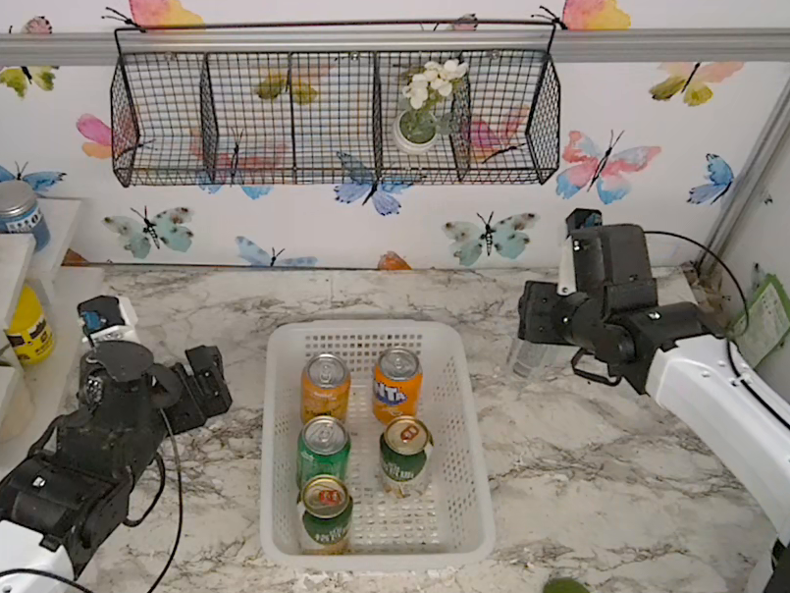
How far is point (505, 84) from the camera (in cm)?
97.6
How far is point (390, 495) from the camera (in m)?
0.950
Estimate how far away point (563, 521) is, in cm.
95.0
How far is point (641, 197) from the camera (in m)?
1.152
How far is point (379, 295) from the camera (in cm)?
120.4
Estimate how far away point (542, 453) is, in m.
1.012
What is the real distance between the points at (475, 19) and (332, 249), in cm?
42.0
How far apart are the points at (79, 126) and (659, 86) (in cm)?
82.3
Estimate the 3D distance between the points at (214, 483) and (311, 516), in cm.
20.6
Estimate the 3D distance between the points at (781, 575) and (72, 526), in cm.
47.8
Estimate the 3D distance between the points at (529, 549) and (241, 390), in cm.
44.9
